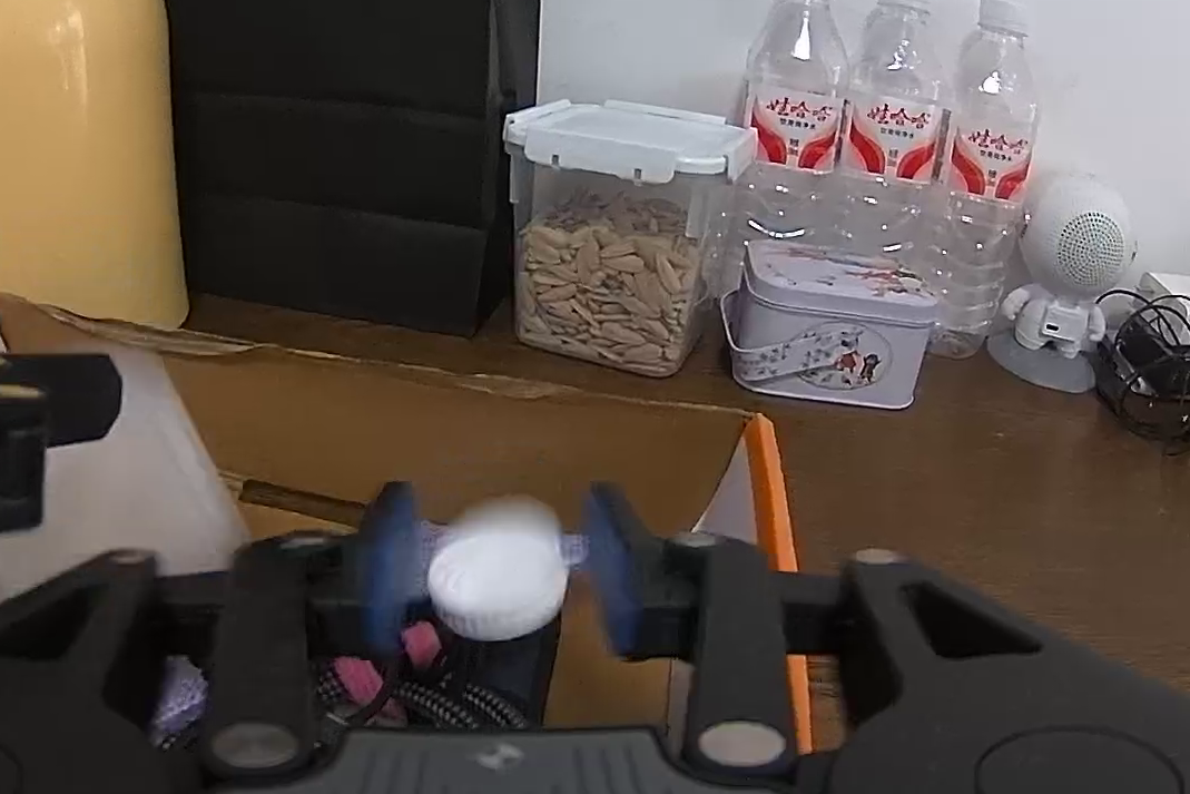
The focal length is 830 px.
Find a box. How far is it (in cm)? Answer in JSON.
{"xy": [621, 188], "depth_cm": 41.1}
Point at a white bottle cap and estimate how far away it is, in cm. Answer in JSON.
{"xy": [498, 575], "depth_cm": 13.8}
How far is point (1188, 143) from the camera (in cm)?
42.8
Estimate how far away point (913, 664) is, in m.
0.064
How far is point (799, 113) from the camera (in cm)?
45.6
